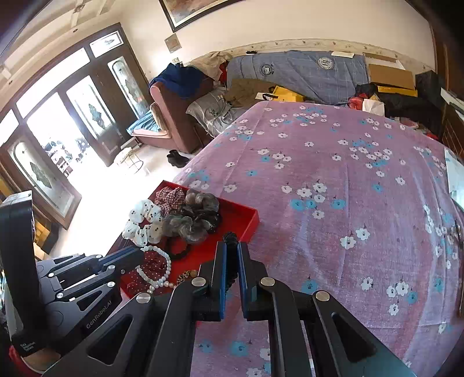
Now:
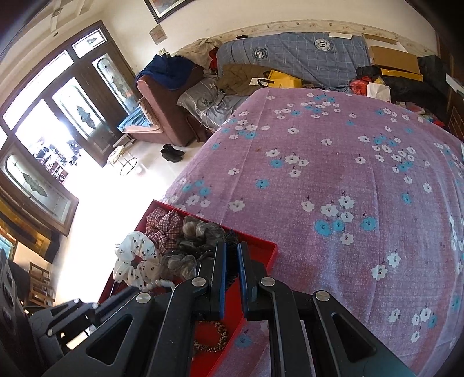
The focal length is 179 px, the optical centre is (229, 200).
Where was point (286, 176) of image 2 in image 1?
[272, 168]
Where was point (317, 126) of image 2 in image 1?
[304, 132]
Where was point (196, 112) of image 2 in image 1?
[203, 121]
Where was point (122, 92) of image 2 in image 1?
[134, 96]
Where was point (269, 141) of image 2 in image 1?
[262, 143]
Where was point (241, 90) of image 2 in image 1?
[247, 103]
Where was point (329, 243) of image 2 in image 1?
[302, 216]
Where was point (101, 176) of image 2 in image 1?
[107, 174]
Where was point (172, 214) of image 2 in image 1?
[178, 190]
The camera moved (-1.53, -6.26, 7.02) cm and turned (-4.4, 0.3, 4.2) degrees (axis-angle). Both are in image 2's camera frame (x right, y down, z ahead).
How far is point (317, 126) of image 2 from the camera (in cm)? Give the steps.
Same point in image 1: (304, 132)
Lens distortion: too large to triangulate
Depth ≈ 34.3 cm
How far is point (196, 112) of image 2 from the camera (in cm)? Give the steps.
Same point in image 1: (203, 121)
Lens distortion: too large to triangulate
Depth ≈ 141.9 cm
